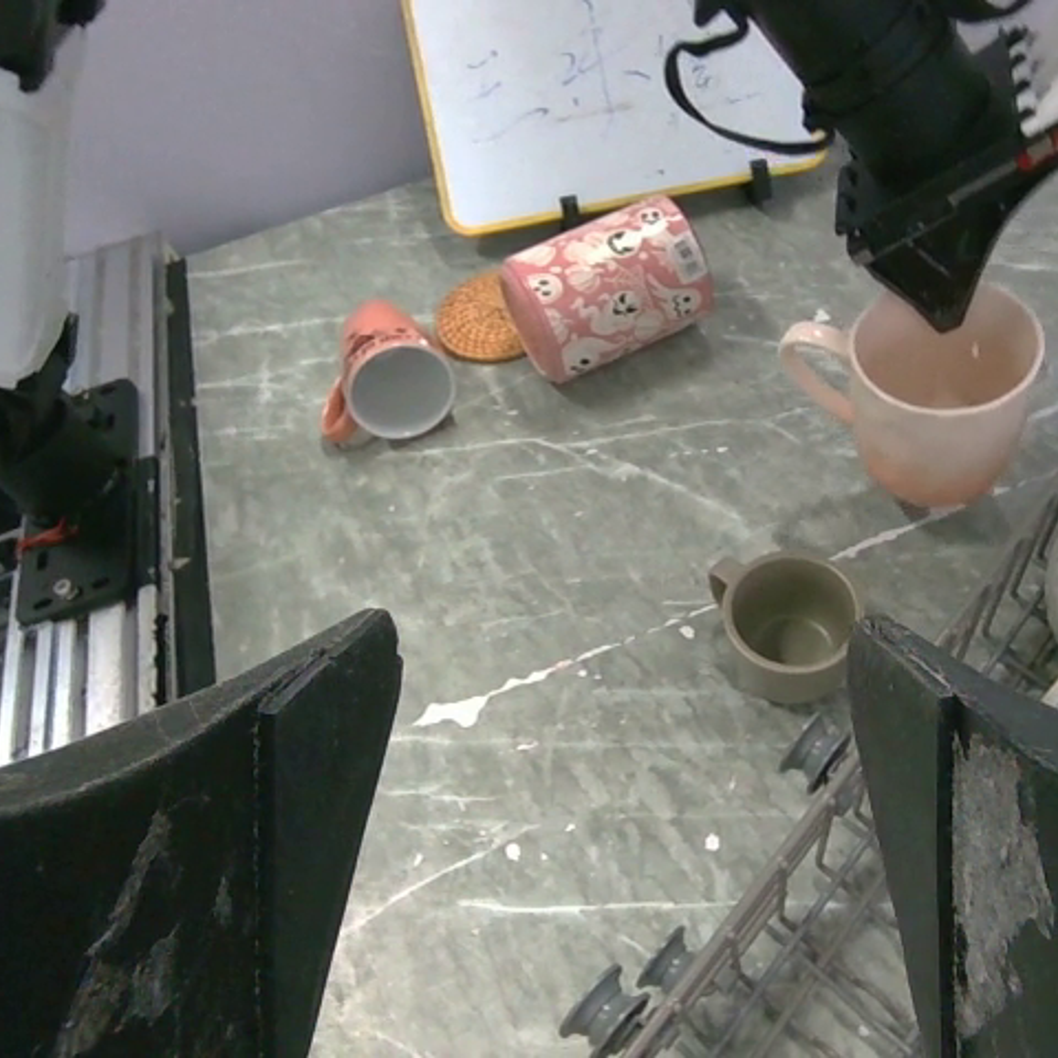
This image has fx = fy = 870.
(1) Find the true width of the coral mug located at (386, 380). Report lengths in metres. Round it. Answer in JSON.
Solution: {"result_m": 0.07}
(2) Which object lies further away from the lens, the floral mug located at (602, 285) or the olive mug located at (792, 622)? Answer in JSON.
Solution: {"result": "floral mug"}
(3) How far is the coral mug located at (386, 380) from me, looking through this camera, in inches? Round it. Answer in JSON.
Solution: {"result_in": 21}
